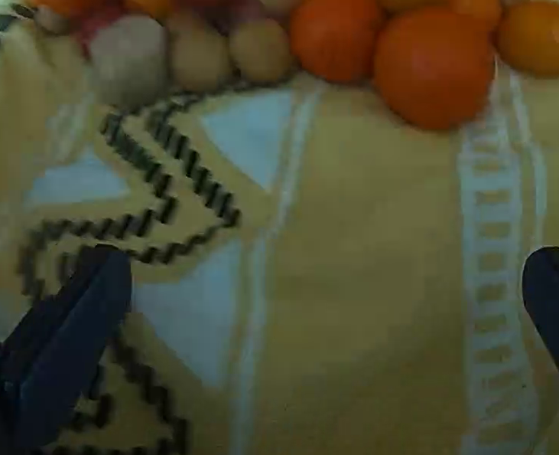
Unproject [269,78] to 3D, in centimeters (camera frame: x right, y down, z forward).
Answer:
(-0.4, -5.6, 17.2)

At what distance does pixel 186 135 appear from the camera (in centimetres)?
16.5

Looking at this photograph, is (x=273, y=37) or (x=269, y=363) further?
(x=273, y=37)

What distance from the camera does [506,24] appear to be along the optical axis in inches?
6.25

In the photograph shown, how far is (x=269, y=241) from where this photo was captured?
5.37 inches

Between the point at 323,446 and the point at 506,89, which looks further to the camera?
the point at 506,89

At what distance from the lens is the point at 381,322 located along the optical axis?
0.391 feet

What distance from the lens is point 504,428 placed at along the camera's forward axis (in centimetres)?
10.1

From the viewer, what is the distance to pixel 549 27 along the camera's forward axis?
14.5 centimetres

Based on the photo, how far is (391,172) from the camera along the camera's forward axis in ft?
0.490

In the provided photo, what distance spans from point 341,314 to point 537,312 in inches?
1.94

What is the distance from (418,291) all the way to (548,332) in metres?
0.039

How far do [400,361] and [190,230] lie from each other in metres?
0.075

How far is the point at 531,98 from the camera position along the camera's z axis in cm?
15.4

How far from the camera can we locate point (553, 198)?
12.2cm

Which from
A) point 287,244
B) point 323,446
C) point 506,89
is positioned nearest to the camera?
point 323,446

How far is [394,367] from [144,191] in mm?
97

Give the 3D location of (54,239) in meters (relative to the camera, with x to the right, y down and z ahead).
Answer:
(-0.072, 0.007, 0.140)

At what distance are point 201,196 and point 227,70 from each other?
5.4 cm

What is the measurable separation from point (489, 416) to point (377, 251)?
0.180 feet

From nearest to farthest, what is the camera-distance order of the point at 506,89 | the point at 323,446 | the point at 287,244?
the point at 323,446 → the point at 287,244 → the point at 506,89

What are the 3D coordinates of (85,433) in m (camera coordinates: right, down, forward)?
(-0.050, 0.056, 0.107)

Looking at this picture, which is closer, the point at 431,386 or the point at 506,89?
the point at 431,386
